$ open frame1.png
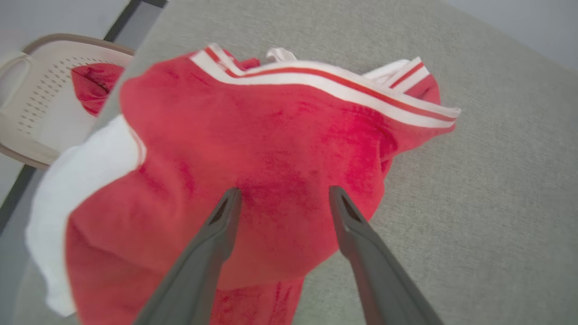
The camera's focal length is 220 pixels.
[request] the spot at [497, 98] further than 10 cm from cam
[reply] yep
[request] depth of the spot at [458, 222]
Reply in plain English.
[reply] Depth: 19.3 cm.
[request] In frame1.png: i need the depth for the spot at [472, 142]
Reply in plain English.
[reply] Approximately 21.8 cm.
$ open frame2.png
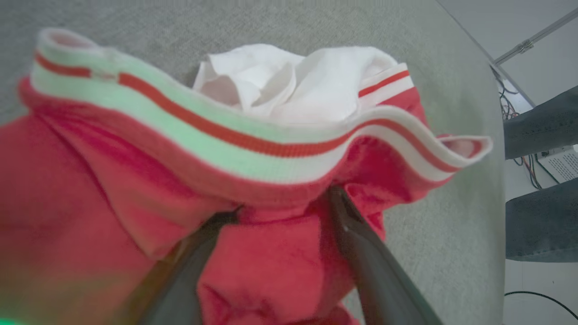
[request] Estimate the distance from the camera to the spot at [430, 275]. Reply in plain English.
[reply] Depth: 13.0 cm.
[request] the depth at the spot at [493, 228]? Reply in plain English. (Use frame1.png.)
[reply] Approximately 19.4 cm.
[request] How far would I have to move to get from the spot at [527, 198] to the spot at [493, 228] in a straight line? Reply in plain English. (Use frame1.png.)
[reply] About 5.5 cm, straight-line.
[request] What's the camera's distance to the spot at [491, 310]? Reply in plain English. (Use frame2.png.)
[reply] Its depth is about 15.0 cm.
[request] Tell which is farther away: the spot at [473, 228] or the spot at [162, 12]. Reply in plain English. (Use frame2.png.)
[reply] The spot at [473, 228] is the farther one.
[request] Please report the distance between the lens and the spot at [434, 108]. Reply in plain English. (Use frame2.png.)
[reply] 17.7 cm, roughly.
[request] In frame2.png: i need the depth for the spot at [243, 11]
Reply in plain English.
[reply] The spot at [243, 11] sits about 13.1 cm away.
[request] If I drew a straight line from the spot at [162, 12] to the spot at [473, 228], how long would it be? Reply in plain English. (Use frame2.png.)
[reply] 24.4 cm
